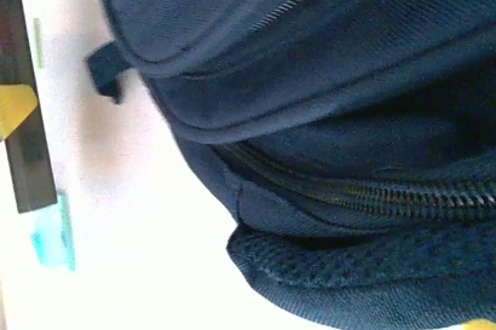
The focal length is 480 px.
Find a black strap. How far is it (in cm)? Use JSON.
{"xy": [107, 64], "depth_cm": 33.6}
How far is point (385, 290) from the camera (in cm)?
10.0
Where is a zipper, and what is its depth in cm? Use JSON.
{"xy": [381, 197], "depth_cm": 11.3}
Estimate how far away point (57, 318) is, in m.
0.51
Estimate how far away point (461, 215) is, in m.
0.10
